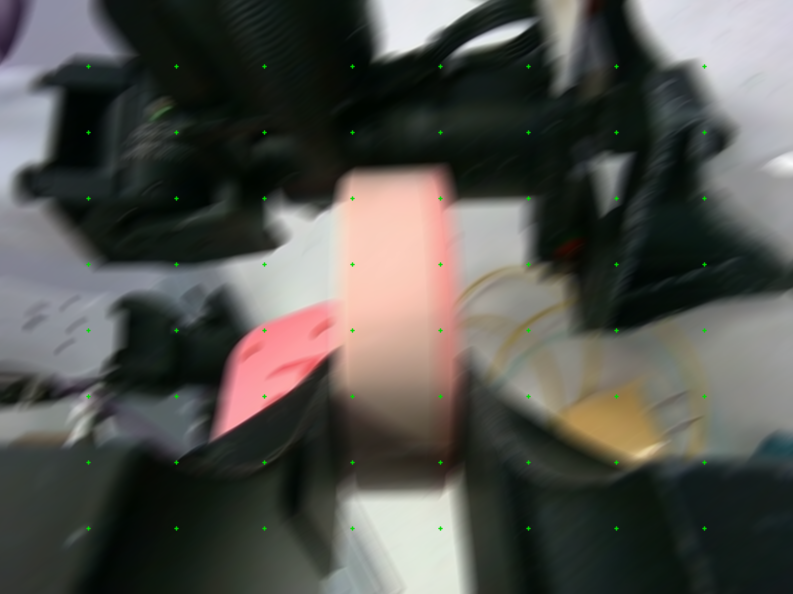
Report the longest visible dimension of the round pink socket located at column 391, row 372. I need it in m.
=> Around 0.085 m
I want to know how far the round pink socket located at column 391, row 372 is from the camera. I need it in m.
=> Around 0.108 m
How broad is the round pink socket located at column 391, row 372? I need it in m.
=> Around 0.027 m
